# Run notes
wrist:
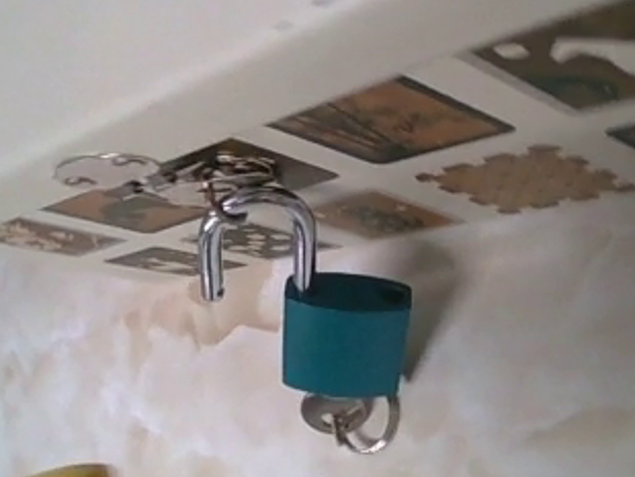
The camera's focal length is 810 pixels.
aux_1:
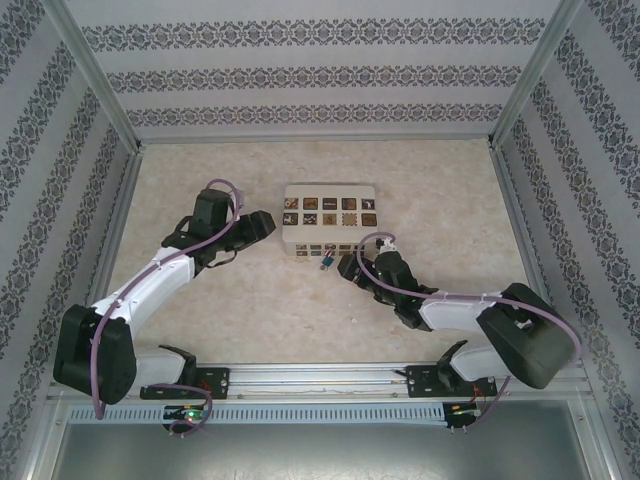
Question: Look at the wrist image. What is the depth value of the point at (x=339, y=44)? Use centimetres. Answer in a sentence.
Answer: The photo places the point at (x=339, y=44) at a depth of 8.6 centimeters.

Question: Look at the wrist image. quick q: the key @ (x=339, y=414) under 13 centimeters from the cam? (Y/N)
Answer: N

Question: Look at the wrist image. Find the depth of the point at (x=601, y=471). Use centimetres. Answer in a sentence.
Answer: Along the camera's viewing axis, the point at (x=601, y=471) is 13.3 centimeters out.

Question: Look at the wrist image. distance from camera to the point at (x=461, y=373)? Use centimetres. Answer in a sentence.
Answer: The estimated depth of the point at (x=461, y=373) from the camera is 15.9 centimeters.

